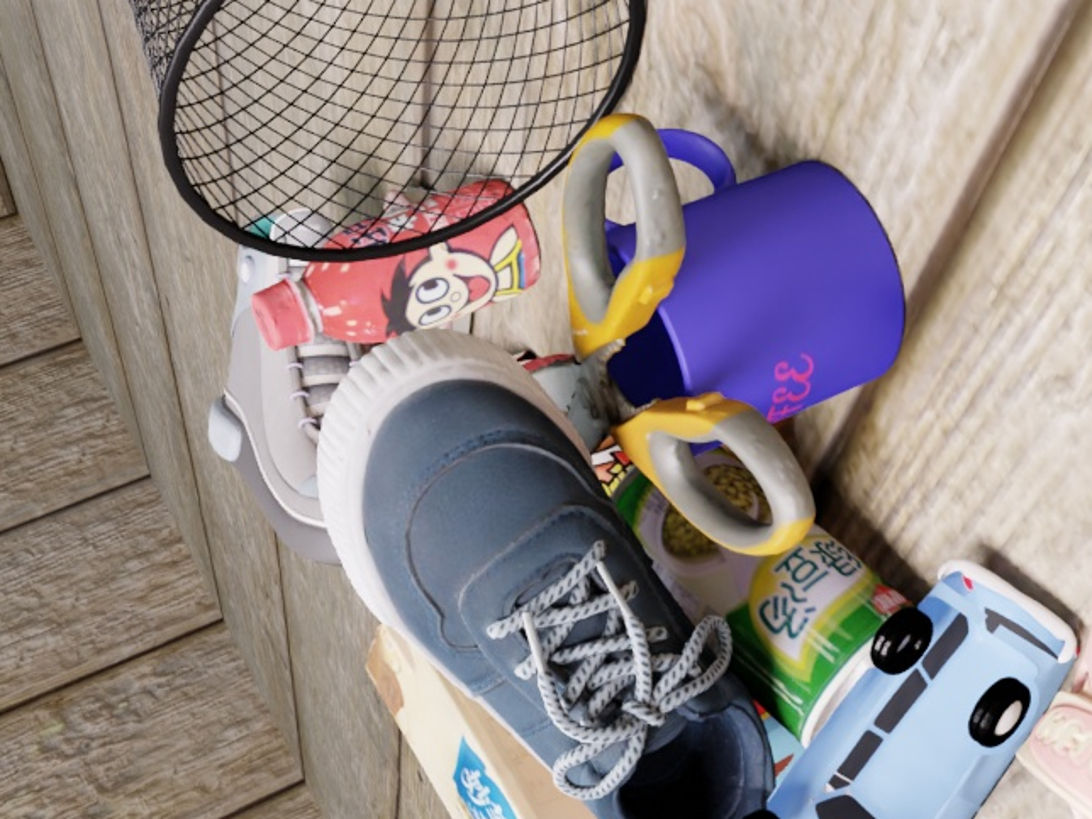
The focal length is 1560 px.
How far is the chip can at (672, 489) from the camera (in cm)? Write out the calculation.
Edges: (546, 357), (721, 628)
True size across the line of sight ≈ 14.7 cm
Size in pixels = √((721 - 546)² + (628 - 357)²) = 323 px
Distance from the camera = focal length × true size / size in pixels = 1560 × 14.7 / 323 = 71.0 cm
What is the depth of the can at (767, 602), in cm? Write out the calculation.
Edges: (608, 469), (858, 678)
True size across the line of sight ≈ 12.4 cm
Size in pixels = √((858 - 608)² + (678 - 469)²) = 326 px
Distance from the camera = focal length × true size / size in pixels = 1560 × 12.4 / 326 = 59.3 cm
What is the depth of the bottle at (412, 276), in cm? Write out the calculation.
Edges: (252, 311), (535, 230)
True size across the line of sight ≈ 14.5 cm
Size in pixels = √((535 - 252)² + (311 - 230)²) = 294 px
Distance from the camera = focal length × true size / size in pixels = 1560 × 14.5 / 294 = 76.9 cm
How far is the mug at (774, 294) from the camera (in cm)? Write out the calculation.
Edges: (658, 306), (896, 358)
True size across the line of sight ≈ 8.3 cm
Size in pixels = √((896 - 658)² + (358 - 306)²) = 244 px
Distance from the camera = focal length × true size / size in pixels = 1560 × 8.3 / 244 = 53.1 cm
